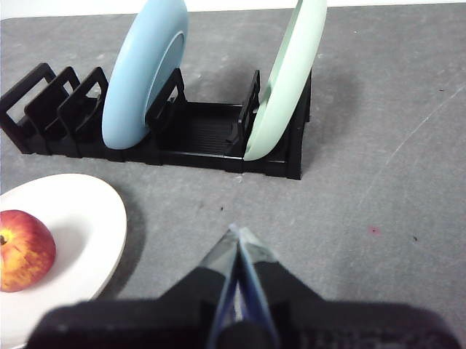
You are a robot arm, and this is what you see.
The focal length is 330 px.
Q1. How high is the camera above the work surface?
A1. approximately 297 mm

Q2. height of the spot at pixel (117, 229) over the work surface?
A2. approximately 21 mm

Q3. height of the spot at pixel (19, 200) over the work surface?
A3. approximately 24 mm

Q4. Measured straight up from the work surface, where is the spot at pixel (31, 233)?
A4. approximately 63 mm

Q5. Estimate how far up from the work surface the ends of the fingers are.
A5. approximately 181 mm

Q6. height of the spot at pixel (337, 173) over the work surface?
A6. approximately 0 mm

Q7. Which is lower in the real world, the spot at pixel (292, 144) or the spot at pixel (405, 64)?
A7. the spot at pixel (405, 64)

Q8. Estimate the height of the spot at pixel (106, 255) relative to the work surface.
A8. approximately 17 mm

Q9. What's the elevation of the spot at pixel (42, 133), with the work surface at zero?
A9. approximately 35 mm

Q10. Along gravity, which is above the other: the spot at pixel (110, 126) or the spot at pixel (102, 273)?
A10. the spot at pixel (110, 126)

